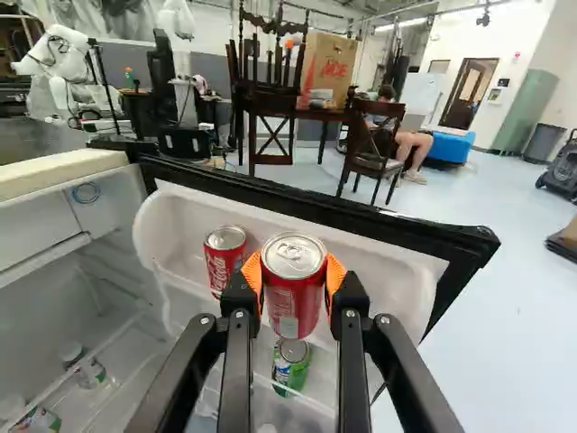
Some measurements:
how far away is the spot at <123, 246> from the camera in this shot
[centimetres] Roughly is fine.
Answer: 45
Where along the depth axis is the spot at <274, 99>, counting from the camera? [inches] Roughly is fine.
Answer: 75
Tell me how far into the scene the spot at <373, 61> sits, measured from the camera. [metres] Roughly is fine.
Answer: 6.39
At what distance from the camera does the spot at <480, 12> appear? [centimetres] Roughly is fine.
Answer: 457
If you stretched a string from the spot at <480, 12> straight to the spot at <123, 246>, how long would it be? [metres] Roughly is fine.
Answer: 7.76
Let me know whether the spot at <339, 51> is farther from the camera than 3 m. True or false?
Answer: false
